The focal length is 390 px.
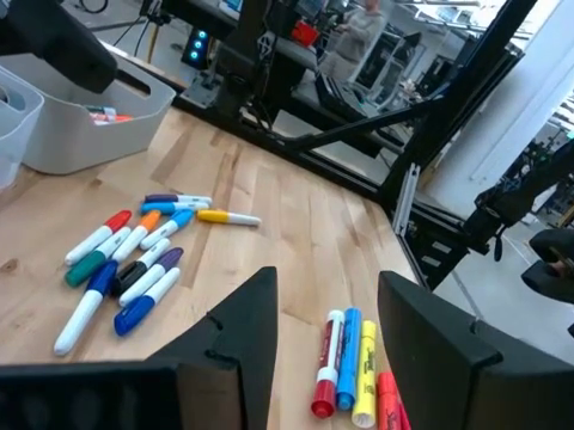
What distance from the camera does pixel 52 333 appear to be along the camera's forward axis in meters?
0.259

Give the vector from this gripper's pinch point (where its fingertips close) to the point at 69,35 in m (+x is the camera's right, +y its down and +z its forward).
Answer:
(-0.145, -0.129, 0.128)

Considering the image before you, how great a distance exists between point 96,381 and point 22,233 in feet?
1.111

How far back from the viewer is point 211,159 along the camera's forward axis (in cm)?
57.2

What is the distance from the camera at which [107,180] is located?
41.5cm

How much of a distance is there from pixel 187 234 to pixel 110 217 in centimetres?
7.6

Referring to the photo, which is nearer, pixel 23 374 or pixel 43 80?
pixel 23 374

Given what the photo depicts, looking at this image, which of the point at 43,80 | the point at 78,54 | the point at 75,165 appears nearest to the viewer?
the point at 78,54

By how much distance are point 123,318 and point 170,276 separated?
2.16 inches

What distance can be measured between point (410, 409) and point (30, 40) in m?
0.274

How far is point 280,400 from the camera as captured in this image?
0.959 feet

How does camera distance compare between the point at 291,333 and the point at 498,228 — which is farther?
the point at 498,228

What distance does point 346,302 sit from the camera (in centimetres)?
42.4

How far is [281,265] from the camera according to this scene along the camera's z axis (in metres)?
0.427

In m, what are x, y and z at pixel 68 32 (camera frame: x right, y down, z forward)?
(-0.132, -0.110, 0.236)

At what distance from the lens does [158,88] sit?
1.851 ft

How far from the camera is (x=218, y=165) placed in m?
0.568

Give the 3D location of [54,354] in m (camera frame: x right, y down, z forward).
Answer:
(-0.149, 0.089, 0.249)

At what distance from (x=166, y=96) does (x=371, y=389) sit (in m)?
0.459

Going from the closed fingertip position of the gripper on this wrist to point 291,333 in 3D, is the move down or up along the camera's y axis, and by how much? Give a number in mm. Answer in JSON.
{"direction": "down", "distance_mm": 88}

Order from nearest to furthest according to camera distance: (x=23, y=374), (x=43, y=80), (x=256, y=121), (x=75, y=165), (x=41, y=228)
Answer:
(x=23, y=374) → (x=41, y=228) → (x=75, y=165) → (x=43, y=80) → (x=256, y=121)

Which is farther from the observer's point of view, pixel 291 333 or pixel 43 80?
pixel 43 80

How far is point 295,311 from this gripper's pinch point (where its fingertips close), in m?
0.278

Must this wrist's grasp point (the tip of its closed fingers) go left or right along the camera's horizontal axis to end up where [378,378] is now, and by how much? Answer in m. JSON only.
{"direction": "right", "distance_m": 0.070}

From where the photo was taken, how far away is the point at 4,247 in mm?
295

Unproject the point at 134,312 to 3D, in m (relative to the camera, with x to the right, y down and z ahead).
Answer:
(-0.113, 0.072, 0.289)

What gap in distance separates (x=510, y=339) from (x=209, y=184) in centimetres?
47.0
